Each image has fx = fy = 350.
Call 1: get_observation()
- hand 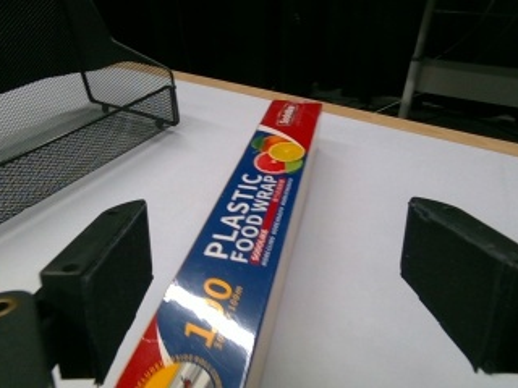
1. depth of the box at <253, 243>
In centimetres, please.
20.3 centimeters.
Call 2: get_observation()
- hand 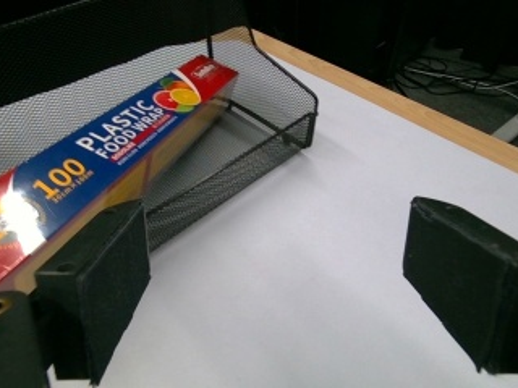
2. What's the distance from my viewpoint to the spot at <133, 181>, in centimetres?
25.6 centimeters.
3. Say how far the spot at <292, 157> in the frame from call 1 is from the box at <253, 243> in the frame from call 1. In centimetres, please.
9.9 centimeters.
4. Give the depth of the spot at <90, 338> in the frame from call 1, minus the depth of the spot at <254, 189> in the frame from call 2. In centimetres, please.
-30.4 centimeters.
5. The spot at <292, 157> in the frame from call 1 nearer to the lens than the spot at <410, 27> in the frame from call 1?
Yes.
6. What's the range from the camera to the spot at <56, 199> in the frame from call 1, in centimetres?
32.7 centimeters.
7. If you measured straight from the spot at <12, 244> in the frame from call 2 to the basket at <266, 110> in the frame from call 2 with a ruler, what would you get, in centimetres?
29.8 centimeters.
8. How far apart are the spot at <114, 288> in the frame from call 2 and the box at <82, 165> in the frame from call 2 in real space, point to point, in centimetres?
17.9 centimeters.
